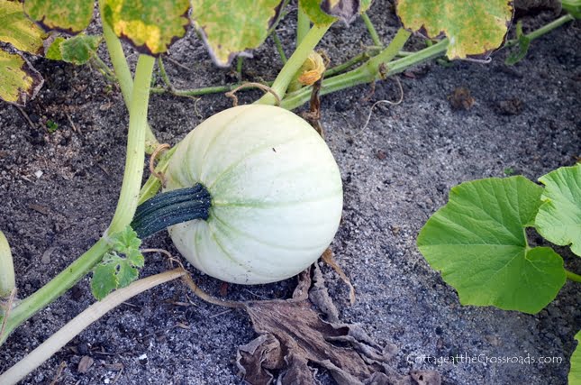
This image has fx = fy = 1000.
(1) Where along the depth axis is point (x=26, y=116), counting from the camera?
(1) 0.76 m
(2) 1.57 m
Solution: 2
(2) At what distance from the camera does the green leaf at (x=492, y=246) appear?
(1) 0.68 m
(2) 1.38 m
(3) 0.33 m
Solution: 2
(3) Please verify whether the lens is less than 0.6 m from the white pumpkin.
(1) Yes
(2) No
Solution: 2
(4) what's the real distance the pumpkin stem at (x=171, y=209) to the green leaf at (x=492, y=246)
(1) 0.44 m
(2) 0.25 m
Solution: 1
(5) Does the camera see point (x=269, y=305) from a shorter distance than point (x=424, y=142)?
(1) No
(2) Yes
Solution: 2
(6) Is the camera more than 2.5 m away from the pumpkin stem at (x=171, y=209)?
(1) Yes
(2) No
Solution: 2
